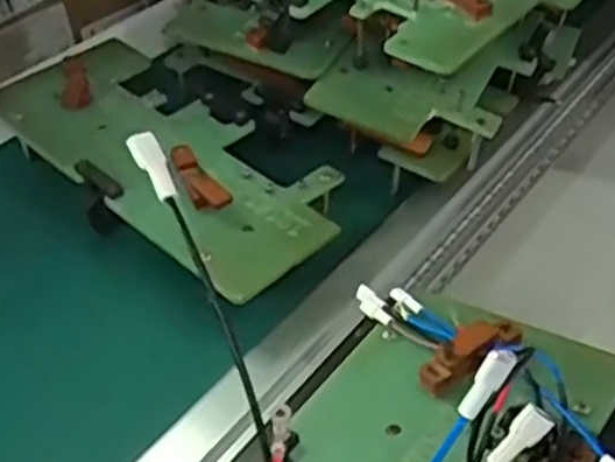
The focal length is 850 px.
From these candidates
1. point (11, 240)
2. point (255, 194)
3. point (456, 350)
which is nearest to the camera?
point (456, 350)

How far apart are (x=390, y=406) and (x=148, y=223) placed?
0.703ft

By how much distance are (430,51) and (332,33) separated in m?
0.114

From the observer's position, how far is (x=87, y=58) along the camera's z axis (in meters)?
0.682

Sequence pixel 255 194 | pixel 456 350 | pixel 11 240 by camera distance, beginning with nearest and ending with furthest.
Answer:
pixel 456 350, pixel 255 194, pixel 11 240

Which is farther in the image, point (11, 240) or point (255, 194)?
point (11, 240)

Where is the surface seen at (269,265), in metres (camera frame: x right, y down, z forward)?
(-0.023, 0.021, 0.522)

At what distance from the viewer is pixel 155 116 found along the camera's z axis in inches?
24.80

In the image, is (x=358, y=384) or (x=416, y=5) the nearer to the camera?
(x=358, y=384)

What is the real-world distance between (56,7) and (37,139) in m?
0.446

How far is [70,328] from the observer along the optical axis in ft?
2.386

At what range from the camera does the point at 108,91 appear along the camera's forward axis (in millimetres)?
660

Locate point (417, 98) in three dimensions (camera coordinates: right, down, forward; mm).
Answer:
(79, -95, 607)

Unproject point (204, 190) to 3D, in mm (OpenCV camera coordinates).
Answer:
(-67, -26, 552)

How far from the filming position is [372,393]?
0.435 meters

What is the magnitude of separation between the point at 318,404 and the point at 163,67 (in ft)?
1.230

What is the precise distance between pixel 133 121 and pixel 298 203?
15.4 cm

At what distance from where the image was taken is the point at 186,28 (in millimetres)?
652

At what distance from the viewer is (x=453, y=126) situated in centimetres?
60.5

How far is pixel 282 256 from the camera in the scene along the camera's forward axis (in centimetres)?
52.9

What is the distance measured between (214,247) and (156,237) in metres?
0.043

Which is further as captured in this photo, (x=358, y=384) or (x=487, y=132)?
(x=487, y=132)

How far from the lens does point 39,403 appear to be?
0.722 m
